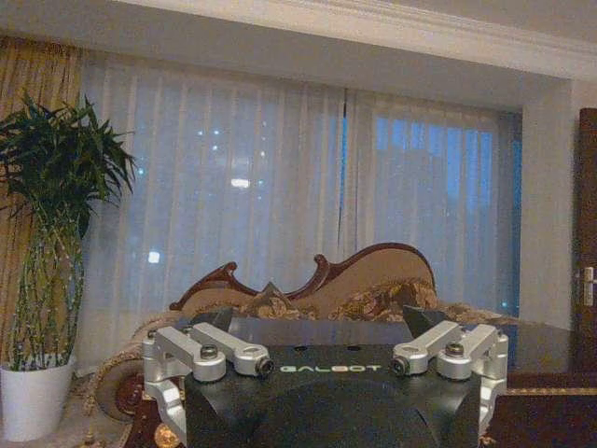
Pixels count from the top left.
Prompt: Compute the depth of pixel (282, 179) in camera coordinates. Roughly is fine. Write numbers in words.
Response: Three hundred two centimetres

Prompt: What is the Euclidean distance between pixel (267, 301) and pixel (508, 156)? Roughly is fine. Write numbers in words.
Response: Two hundred seventy-nine centimetres

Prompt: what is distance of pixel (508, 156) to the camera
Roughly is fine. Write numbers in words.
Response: Three hundred forty-three centimetres

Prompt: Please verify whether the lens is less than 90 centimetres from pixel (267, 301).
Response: No

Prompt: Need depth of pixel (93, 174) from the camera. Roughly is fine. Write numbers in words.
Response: Two hundred one centimetres

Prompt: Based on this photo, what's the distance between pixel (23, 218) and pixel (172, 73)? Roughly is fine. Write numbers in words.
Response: One hundred fifty centimetres

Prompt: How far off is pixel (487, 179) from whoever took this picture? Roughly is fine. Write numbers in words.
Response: Three hundred thirty-nine centimetres

